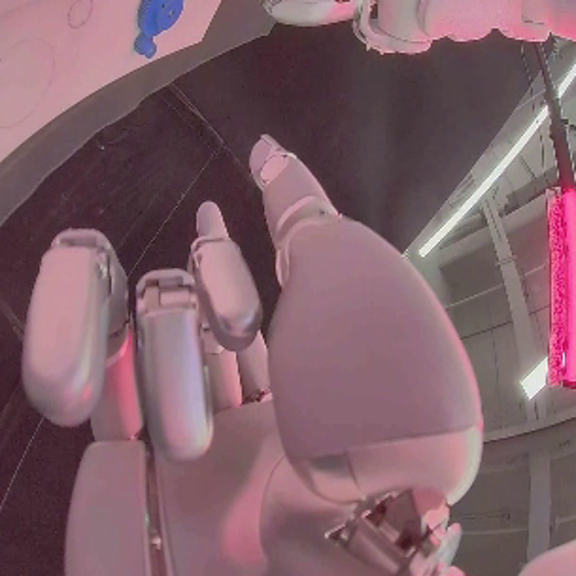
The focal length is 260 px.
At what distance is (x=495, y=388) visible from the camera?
6.685 feet

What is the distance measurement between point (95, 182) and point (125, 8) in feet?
1.945

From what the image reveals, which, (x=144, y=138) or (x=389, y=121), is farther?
(x=389, y=121)

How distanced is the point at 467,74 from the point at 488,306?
2224 mm

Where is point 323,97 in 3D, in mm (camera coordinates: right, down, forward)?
(147, -613, 900)

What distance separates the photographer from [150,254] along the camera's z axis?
0.730m

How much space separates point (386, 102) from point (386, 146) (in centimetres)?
16.4

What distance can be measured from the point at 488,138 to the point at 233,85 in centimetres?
129.4

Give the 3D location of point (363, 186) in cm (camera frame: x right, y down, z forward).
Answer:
(36.5, -38.6, 114.6)

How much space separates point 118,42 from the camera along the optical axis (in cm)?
16.6

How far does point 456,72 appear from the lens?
0.838 metres

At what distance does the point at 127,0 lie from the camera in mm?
136

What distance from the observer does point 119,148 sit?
61.1cm

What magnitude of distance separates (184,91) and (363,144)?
2.557 ft

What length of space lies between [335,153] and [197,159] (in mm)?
592

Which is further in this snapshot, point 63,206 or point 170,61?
point 63,206

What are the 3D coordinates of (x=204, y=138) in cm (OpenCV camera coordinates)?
(-30.8, -43.4, 83.8)

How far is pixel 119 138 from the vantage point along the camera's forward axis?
60.5 cm

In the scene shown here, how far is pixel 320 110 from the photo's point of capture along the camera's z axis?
93.2cm

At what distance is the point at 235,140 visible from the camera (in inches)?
37.37

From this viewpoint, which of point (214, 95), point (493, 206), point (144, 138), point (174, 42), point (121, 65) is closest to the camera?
point (121, 65)

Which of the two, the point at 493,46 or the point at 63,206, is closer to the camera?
the point at 63,206

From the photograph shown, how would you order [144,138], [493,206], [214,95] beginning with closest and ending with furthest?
1. [144,138]
2. [214,95]
3. [493,206]
